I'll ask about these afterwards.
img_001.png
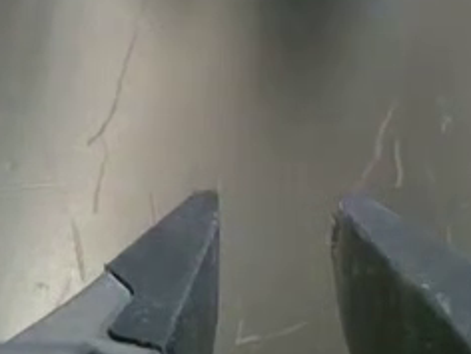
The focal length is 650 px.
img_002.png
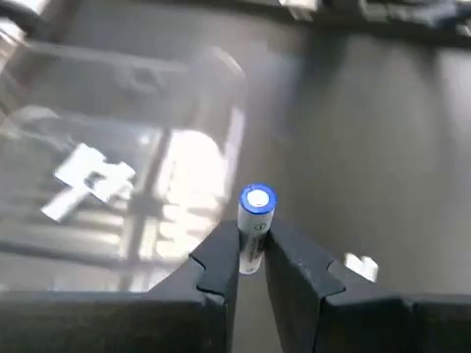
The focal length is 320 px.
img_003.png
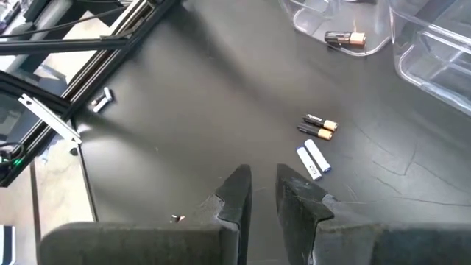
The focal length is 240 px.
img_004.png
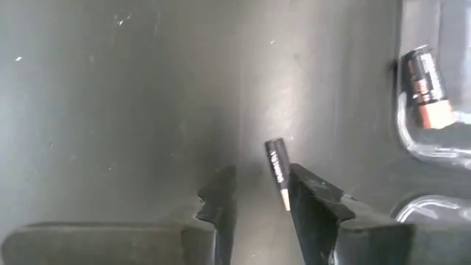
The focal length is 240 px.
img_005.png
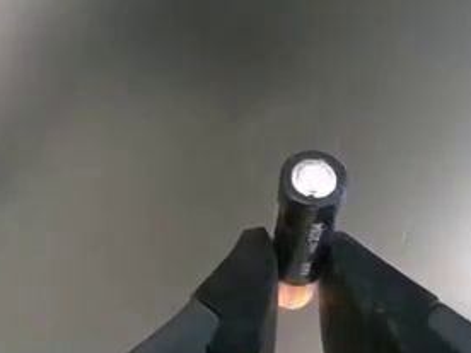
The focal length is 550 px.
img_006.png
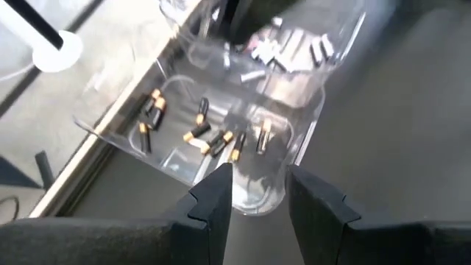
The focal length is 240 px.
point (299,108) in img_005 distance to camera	16.9 cm
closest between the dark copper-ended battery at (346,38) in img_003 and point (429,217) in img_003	Point (429,217) in img_003
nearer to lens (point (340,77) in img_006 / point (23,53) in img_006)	Point (340,77) in img_006
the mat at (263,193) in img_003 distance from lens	30.6 cm
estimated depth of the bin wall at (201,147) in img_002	32.4 cm
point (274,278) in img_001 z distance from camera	21.2 cm
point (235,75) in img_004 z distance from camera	15.2 cm
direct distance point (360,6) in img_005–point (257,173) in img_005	6.0 cm
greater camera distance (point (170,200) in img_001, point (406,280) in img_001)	Point (170,200) in img_001
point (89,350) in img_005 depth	20.1 cm
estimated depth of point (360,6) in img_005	15.8 cm
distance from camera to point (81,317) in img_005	19.4 cm
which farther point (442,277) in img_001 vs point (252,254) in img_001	Point (252,254) in img_001
